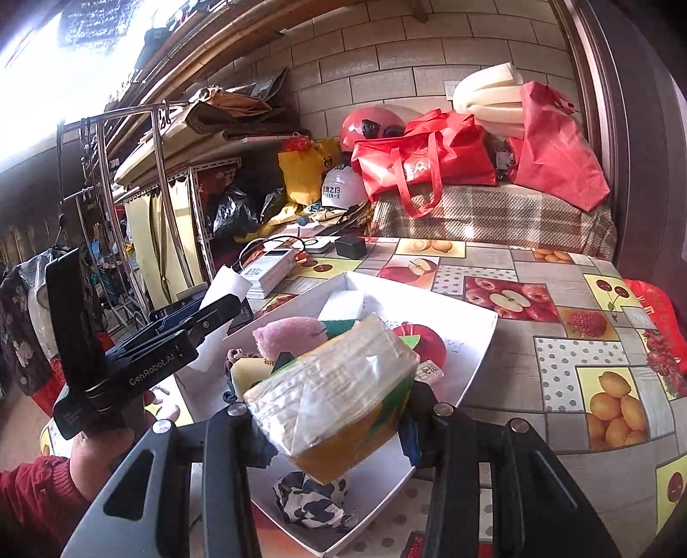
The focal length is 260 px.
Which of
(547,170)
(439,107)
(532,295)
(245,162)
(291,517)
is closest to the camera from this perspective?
(291,517)

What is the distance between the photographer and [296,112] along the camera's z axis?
1027 millimetres

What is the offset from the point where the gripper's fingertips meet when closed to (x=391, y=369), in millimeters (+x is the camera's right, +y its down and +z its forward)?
(16, -11, -47)

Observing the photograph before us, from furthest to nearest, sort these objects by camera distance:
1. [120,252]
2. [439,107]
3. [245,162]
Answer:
[245,162]
[439,107]
[120,252]

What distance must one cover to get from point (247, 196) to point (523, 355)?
3.552 feet

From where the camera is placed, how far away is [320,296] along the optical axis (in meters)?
0.395

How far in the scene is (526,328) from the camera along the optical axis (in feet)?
0.961

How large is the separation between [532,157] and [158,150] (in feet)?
3.796

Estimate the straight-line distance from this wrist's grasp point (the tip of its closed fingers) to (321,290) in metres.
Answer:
0.271

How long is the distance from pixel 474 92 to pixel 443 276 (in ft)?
1.871

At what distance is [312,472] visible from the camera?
7.5cm

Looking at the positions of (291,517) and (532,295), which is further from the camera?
(532,295)

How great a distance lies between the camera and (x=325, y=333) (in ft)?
0.895

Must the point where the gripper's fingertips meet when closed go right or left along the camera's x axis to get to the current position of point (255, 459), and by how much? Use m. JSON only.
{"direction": "left", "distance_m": 0.028}

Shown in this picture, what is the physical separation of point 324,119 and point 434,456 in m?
1.243

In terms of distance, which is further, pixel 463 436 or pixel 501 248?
pixel 501 248

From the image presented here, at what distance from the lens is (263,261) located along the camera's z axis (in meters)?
0.529

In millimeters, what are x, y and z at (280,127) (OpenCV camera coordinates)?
(-245, -674, 920)

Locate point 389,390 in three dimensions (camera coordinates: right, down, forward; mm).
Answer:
(15, 31, 78)

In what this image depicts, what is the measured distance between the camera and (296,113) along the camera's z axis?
3.380ft

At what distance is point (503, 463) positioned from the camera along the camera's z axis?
0.057 metres

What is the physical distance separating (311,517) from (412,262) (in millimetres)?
485

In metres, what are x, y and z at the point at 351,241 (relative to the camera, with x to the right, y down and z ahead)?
(0.024, -0.110, 0.578)

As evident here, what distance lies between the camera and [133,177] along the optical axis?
3.284 feet

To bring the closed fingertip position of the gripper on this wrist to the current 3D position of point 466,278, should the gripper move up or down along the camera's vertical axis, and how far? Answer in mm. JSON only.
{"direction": "up", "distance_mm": 60}

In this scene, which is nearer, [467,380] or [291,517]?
[291,517]

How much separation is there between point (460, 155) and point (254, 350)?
2.099 ft
